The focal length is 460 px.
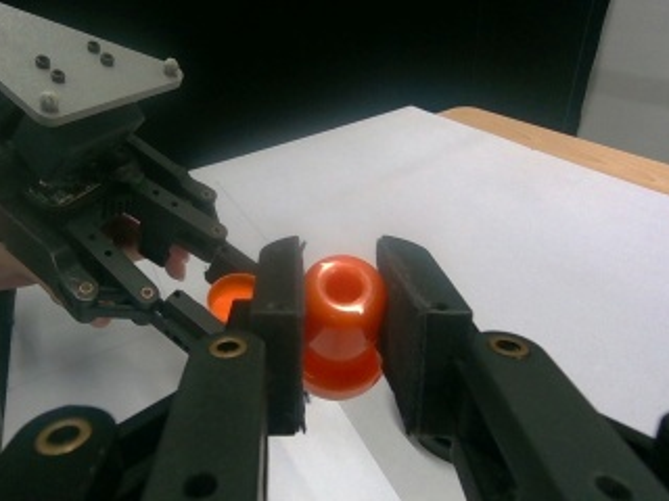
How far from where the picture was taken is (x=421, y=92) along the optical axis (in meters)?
1.095

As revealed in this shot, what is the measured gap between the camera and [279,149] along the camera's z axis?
0.536 metres

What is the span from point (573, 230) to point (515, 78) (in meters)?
1.006

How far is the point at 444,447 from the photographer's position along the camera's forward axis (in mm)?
211

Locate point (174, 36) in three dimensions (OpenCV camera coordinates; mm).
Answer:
(-282, -378, 777)

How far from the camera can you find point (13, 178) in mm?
167

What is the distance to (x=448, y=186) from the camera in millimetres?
429

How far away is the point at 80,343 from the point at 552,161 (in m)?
0.439

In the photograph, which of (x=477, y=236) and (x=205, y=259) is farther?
(x=477, y=236)

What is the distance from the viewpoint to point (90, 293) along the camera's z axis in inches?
6.46

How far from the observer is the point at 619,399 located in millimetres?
234

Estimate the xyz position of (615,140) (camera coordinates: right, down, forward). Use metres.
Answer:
(0.939, -0.369, 1.590)

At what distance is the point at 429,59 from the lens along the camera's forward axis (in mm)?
1042

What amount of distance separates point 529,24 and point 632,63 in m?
0.505

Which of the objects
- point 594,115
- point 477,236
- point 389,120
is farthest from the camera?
point 594,115

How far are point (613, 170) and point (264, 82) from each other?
63.7cm

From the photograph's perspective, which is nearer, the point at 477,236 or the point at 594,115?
the point at 477,236
